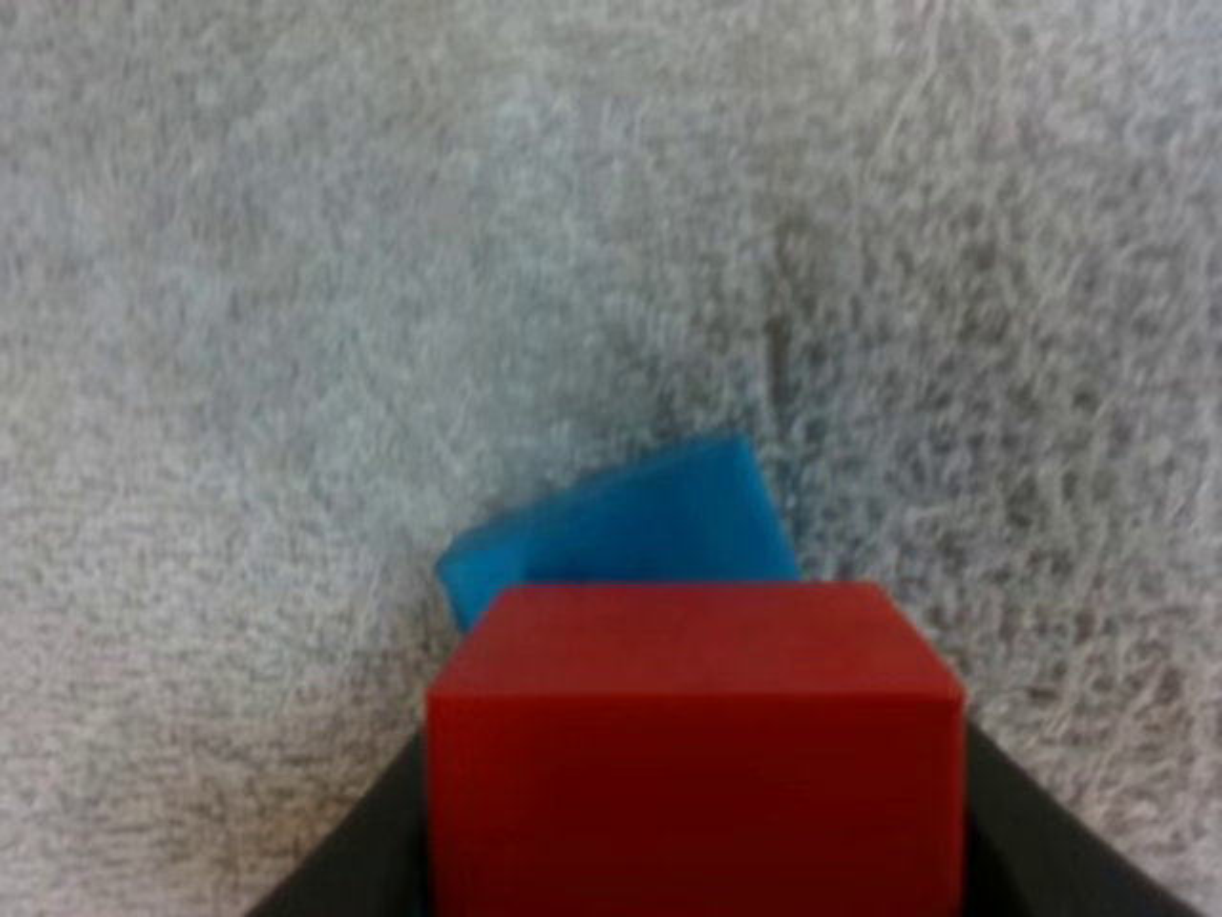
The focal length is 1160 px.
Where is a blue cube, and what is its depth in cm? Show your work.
Pixel: (621, 526)
Edges: (444, 557), (772, 504)
Size in pixels = sqrt((772 - 444)**2 + (557 - 504)**2) = 332 px
Physical size ~ 3.8 cm
Depth = focal length * physical size / size in pixels = 1160 * 3.8 / 332 = 13.3 cm
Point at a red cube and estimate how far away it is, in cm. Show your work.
Pixel: (697, 747)
Edges: (428, 749), (963, 749)
Size in pixels = 963 - 428 = 535 px
Physical size ~ 3.8 cm
Depth = focal length * physical size / size in pixels = 1160 * 3.8 / 535 = 8.2 cm
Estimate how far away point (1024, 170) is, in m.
0.167
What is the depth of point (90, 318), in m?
0.161
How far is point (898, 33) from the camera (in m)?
0.165
